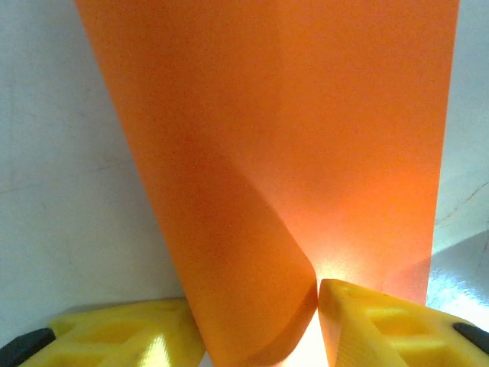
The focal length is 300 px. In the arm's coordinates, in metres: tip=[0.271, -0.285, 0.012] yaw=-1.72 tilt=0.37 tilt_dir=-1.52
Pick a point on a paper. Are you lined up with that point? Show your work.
Paper: at (252, 191)
Going straight down, the gripper lands at: (249, 295)
Error right in the image ≈ -0.001 m
Error up in the image ≈ 0.038 m
Image right, in the arm's axes = (cos(yaw), sin(yaw)) = (cos(-1.72), sin(-1.72)) = (-0.149, -0.989)
Image up, in the arm's axes = (-sin(yaw), cos(yaw)) = (0.989, -0.149)
Move = error right × image right + error up × image up = -0.001 × (-0.149, -0.989) + 0.038 × (0.989, -0.149) = (0.038, -0.005) m
New position = tip + move = (0.271, -0.285) + (0.038, -0.005) = (0.309, -0.290) m
Distance to move = √(0.038² + (-0.005)²) = 0.038 m
Lined up (within 0.02 m)? 0.038 ≥ 0.02, so no
